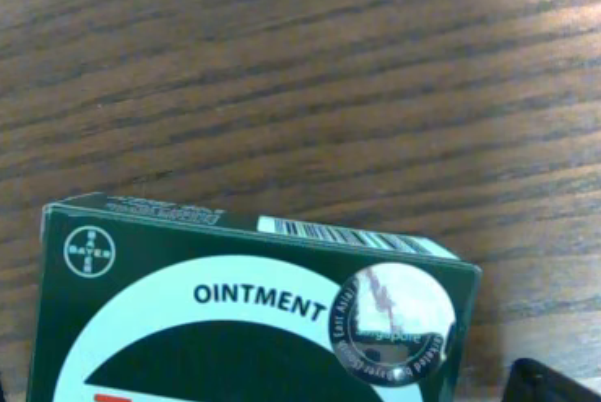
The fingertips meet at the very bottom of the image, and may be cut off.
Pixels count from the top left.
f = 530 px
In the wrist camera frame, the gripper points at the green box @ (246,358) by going up.
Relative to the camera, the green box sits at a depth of 76mm.
